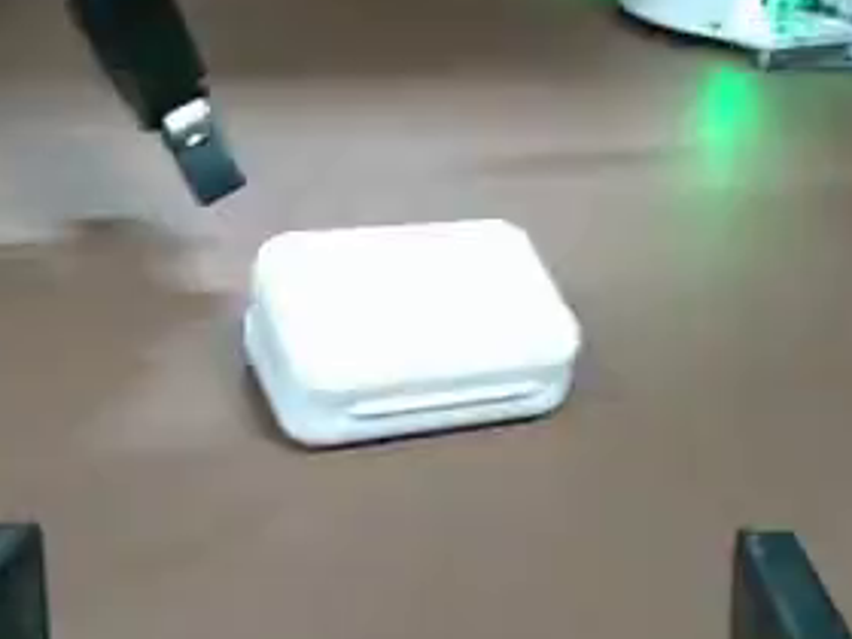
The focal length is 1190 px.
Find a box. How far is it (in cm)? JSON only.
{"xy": [412, 324], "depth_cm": 40.9}
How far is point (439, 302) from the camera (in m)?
0.420
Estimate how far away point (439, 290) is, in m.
0.424
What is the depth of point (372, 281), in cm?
42.1
